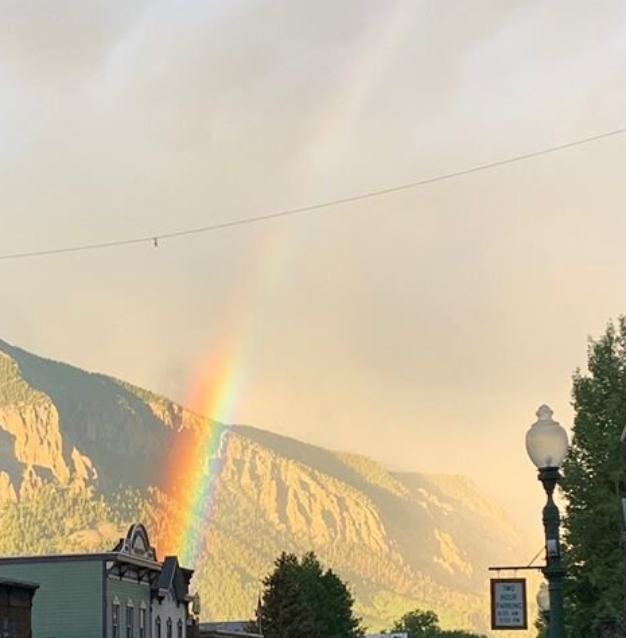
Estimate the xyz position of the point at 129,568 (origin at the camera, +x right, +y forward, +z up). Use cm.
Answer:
(-971, 6873, -1324)

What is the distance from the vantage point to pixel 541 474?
15.3m

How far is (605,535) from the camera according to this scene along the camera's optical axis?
56.4m

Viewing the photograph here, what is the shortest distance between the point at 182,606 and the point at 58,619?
14.5 meters

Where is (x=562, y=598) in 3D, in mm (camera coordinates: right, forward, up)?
(2837, 14858, -3183)

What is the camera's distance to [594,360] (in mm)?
59034

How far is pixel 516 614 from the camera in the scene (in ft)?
81.2

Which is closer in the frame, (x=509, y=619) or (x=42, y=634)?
(x=509, y=619)

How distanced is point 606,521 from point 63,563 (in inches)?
1083

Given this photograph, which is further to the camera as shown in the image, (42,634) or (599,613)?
(42,634)

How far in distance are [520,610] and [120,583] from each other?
45641mm

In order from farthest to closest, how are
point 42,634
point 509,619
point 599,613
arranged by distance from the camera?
point 42,634, point 599,613, point 509,619

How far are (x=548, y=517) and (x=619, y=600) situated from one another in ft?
134

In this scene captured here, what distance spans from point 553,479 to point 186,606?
66.2 m

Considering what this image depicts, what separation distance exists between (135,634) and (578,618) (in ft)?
77.5

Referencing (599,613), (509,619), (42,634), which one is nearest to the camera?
(509,619)

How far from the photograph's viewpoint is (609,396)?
57.6 m

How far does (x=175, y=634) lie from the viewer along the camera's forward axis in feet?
251

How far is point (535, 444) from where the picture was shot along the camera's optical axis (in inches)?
600

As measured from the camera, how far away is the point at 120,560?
66.2 meters

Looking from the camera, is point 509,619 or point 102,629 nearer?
point 509,619

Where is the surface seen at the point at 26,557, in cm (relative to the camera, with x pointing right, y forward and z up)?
(-1483, 6696, -1236)

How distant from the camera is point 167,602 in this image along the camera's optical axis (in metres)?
75.1
